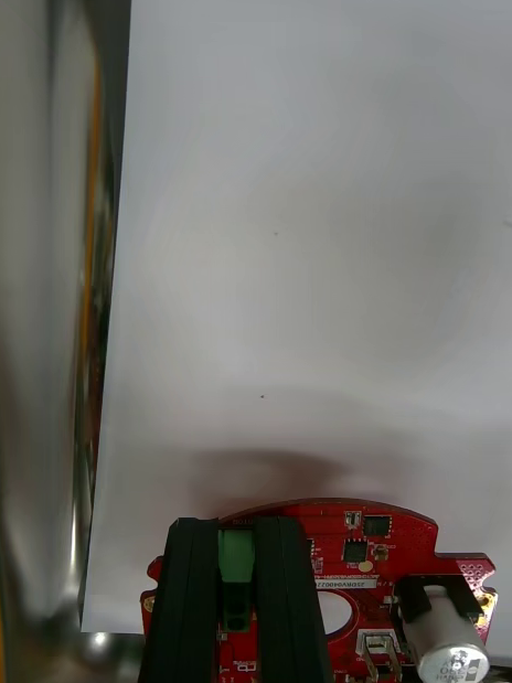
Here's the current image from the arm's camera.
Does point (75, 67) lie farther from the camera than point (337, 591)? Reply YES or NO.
NO
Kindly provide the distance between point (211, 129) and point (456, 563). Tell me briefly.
Roughly 0.125 m.
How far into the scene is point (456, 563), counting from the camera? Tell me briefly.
0.121 m or so.
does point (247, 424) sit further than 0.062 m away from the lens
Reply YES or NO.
YES
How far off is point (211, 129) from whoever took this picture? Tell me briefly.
About 0.078 m.
